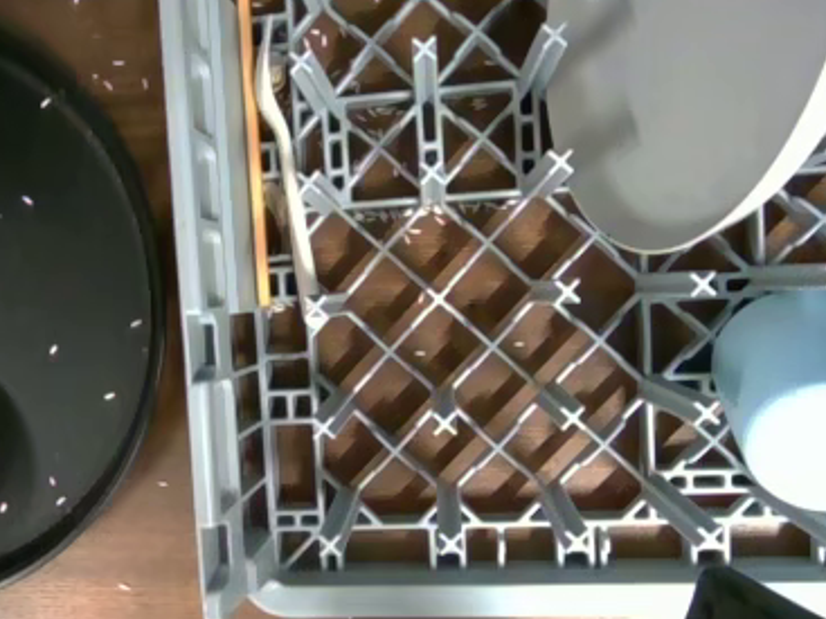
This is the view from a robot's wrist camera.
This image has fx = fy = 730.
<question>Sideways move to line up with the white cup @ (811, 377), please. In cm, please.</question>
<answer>right: 19.0 centimeters</answer>
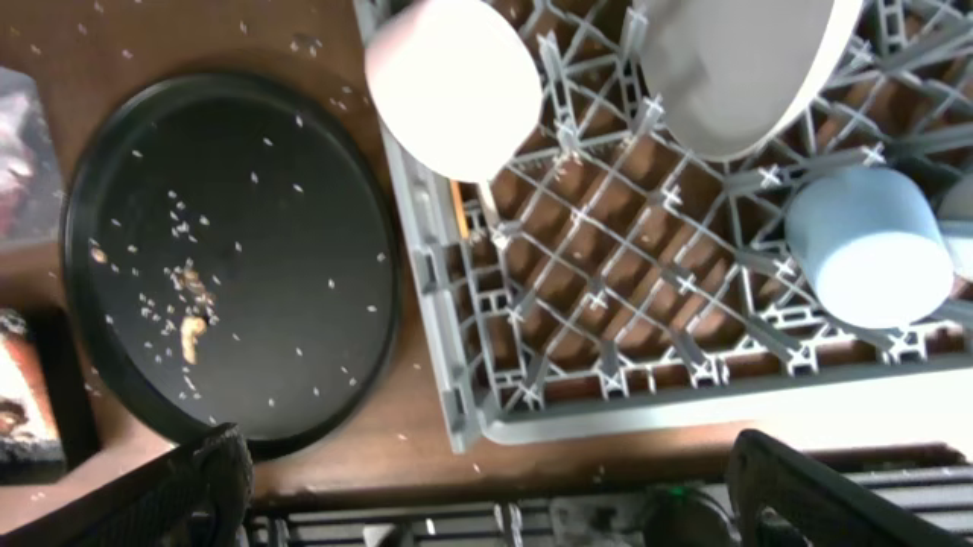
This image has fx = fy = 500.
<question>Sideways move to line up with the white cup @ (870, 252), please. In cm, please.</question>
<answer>right: 20.4 centimeters</answer>
